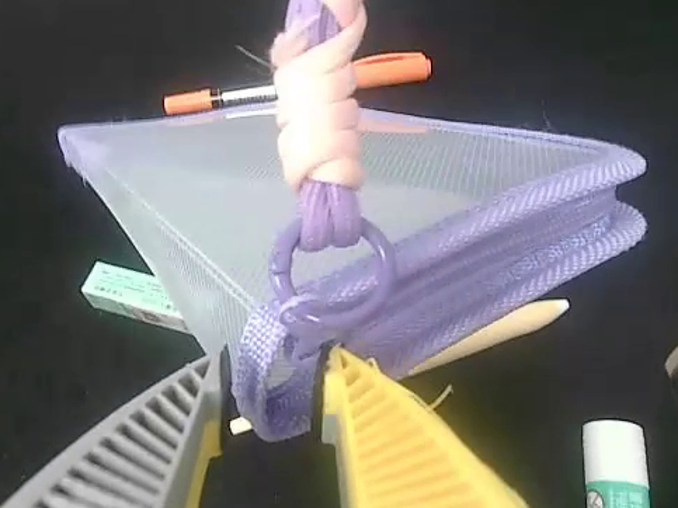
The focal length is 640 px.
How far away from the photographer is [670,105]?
322 millimetres

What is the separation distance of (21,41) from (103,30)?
0.057 metres

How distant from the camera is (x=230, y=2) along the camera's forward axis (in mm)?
400

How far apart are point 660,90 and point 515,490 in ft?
0.693

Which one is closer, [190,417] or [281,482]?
[190,417]

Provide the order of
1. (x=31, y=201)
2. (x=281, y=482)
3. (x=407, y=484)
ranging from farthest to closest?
(x=31, y=201) > (x=281, y=482) > (x=407, y=484)

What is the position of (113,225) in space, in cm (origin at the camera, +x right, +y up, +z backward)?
(-11.7, 1.5, -32.4)

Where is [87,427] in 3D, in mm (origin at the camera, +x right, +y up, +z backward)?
(-109, -75, -271)

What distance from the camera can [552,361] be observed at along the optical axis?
26.8 cm

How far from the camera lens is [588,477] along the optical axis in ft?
0.738

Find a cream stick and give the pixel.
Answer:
[496, 333]

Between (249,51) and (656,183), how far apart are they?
0.751ft

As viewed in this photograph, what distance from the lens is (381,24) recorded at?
373mm

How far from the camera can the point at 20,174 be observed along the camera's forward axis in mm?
349

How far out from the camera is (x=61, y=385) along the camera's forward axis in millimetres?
283

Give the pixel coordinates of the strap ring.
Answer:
[334, 272]

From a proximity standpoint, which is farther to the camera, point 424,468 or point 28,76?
point 28,76

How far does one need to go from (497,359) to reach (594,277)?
56 millimetres

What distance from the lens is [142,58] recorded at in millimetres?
385
